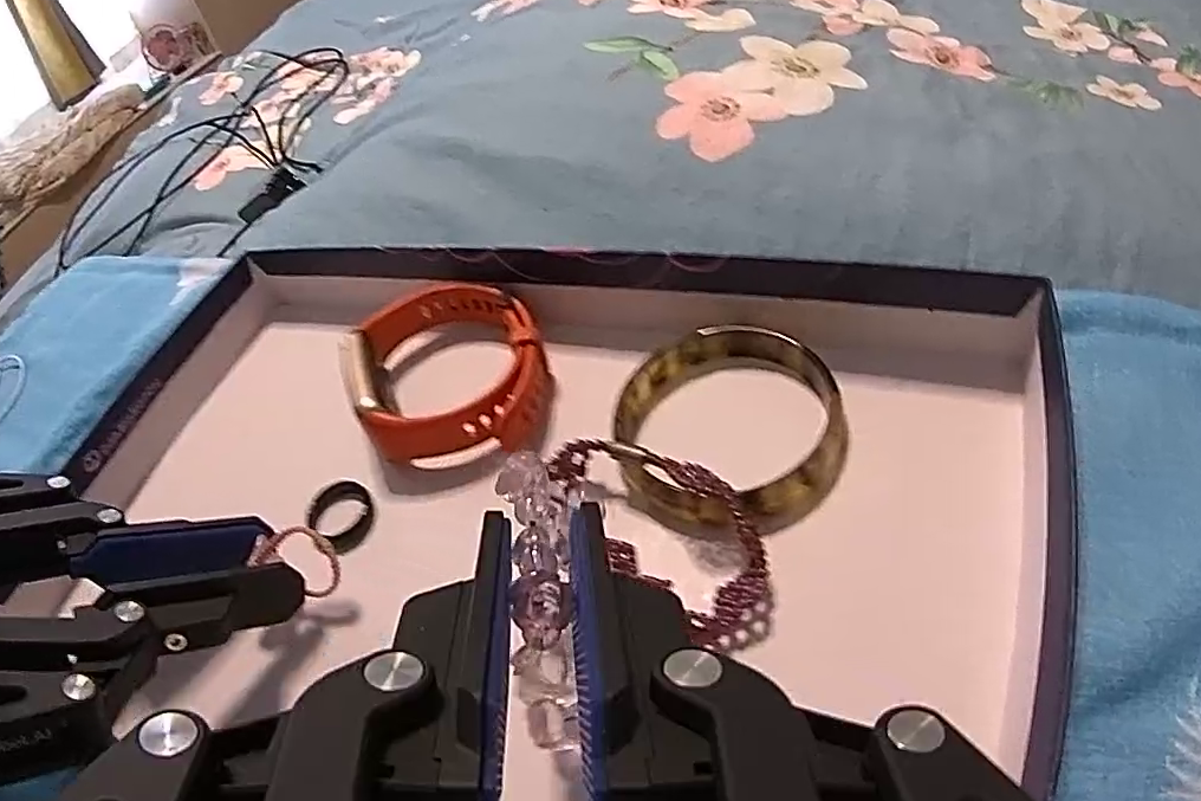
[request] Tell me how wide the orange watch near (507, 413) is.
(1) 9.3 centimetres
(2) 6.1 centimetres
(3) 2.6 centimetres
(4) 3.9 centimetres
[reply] (2)
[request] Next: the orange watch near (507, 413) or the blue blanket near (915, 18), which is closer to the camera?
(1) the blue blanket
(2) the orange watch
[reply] (2)
